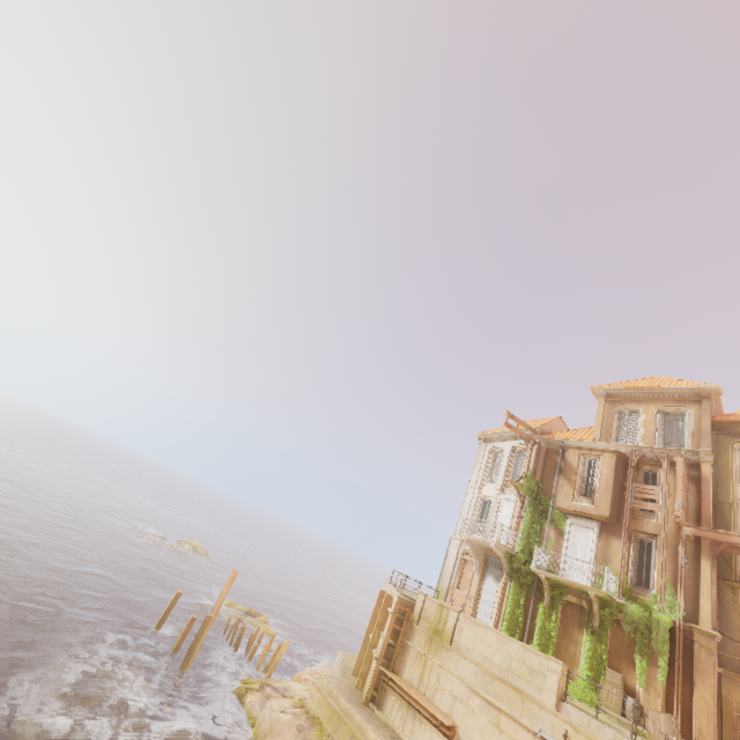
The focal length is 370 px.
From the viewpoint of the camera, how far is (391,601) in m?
22.1

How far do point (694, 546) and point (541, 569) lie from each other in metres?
7.21

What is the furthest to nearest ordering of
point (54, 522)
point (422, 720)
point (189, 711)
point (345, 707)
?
point (54, 522) → point (189, 711) → point (345, 707) → point (422, 720)

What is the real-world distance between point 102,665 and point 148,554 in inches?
1185

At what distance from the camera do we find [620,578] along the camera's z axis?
61.7ft

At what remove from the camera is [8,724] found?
1360cm

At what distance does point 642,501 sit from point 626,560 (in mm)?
3270

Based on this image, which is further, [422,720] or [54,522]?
[54,522]

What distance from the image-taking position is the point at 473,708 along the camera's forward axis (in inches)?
612

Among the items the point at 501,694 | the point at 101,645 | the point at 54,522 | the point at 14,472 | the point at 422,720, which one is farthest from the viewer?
the point at 14,472

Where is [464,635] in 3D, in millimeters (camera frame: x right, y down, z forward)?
(4485, 12629, 17609)

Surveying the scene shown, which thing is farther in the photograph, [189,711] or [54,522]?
[54,522]

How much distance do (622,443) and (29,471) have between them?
281ft

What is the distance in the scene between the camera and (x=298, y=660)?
3288 cm

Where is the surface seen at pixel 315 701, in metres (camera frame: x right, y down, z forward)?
(-2.85, 17.19, 19.20)

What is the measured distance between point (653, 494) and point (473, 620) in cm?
1192

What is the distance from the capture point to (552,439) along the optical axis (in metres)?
24.8

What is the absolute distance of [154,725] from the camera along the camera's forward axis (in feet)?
51.3

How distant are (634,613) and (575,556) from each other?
3.50 meters

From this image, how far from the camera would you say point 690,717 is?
49.5 ft

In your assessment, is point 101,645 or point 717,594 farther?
point 101,645

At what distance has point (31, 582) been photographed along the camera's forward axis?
2506 centimetres

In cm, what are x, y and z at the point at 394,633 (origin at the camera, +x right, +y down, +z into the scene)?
(135, 1432, 2014)
